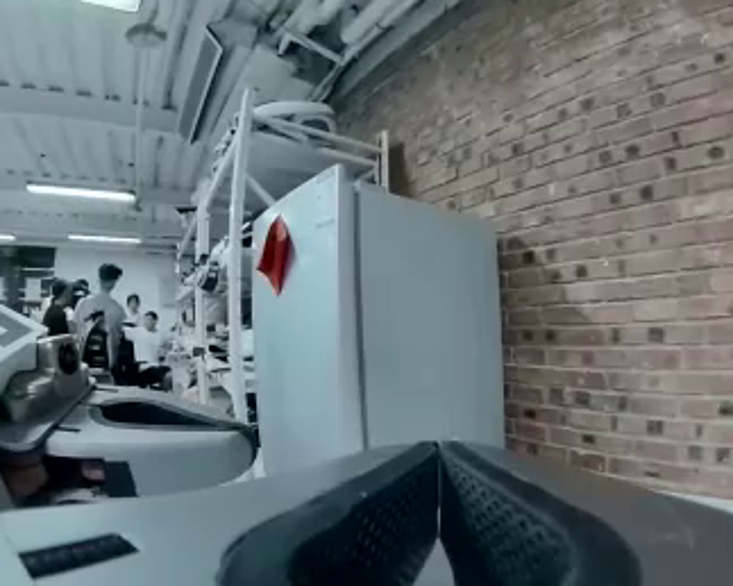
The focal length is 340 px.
1. Depth to the spot at pixel 348,434, please. Give it in millimetres. Leave out the unit.
640
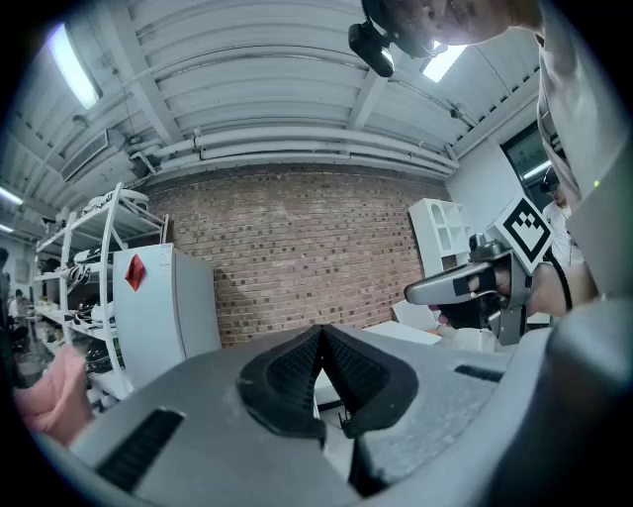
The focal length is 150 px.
2. Depth to the spot at pixel 225,175, please. Give it in millimetres. Leave out the unit.
1360
